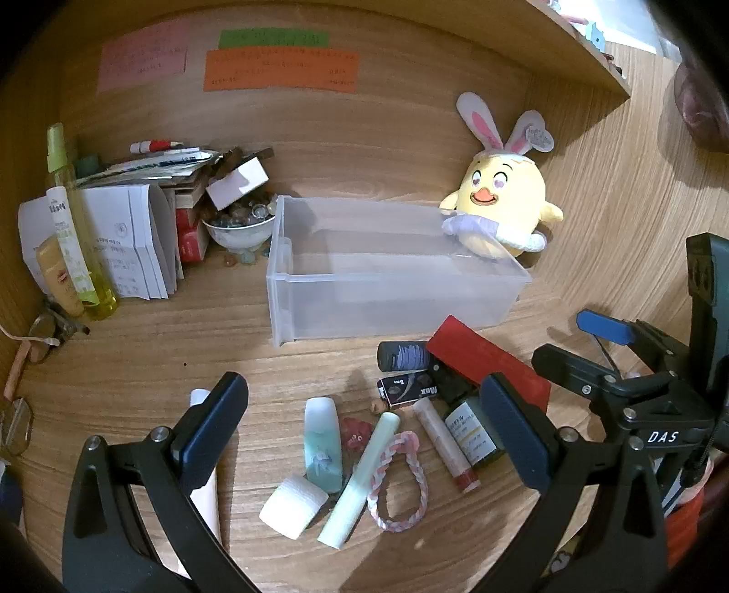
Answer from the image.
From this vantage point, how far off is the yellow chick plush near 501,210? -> 35.1 centimetres.
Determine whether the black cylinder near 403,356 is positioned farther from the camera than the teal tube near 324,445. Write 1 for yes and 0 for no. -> 1
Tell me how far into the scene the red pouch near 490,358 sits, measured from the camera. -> 22.3 centimetres.
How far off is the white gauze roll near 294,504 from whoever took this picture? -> 11.3 centimetres.
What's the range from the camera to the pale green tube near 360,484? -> 14.5 centimetres.
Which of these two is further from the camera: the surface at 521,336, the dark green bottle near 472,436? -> The surface at 521,336.
